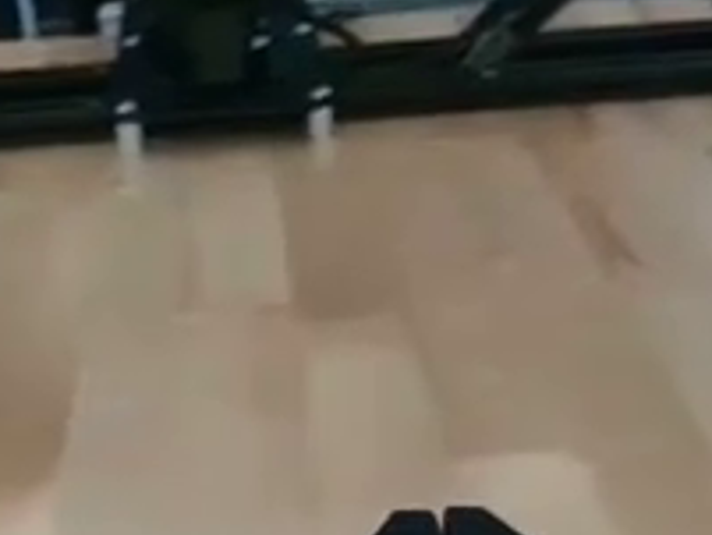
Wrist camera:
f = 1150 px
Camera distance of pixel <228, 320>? The z-distance from the camera to pixel <228, 320> is 19.4 in.
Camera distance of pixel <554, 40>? The z-distance from the camera to pixel <554, 40> is 28.1 in.
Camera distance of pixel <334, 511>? The z-distance from the camera to pixel <334, 511> is 15.3 in.
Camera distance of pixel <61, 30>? The z-distance from the camera to pixel <61, 30> is 37.9 in.
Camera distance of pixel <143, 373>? The z-distance from the camera to pixel <143, 373> is 18.1 in.
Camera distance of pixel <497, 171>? The z-distance from the camera to pixel <497, 171> is 24.2 in.
